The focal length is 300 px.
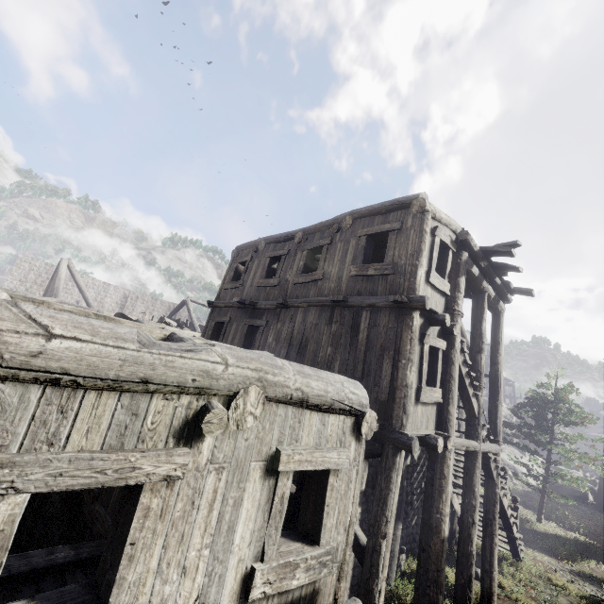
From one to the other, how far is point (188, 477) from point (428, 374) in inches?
257

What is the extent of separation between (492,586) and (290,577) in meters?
10.2

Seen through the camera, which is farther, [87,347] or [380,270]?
[380,270]

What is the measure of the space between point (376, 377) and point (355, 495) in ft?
9.32

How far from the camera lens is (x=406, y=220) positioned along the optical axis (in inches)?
303

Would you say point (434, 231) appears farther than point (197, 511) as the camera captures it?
Yes

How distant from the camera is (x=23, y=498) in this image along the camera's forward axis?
6.23ft

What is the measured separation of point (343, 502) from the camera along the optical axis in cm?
412

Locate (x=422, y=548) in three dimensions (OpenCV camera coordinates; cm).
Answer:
(270, 554, 679)

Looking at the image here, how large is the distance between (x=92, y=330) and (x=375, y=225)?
7512 mm

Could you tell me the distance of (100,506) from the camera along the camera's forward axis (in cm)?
489

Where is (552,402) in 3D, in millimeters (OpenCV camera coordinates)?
(14766, 5923, 17797)

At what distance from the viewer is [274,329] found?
385 inches

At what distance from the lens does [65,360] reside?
6.74 feet

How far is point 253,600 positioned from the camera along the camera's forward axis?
3.00 metres

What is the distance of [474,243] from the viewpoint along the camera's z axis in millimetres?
8648

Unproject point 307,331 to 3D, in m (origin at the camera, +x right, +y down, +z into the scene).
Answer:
(0.15, 0.86, 8.71)

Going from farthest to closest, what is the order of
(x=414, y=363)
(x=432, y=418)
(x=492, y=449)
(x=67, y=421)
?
(x=492, y=449), (x=432, y=418), (x=414, y=363), (x=67, y=421)

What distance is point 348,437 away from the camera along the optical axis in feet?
14.1

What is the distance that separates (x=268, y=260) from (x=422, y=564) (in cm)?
976

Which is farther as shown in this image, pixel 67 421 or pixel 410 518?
pixel 410 518

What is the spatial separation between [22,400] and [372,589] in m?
6.20

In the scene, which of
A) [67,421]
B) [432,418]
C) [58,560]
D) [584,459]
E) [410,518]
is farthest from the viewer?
[584,459]
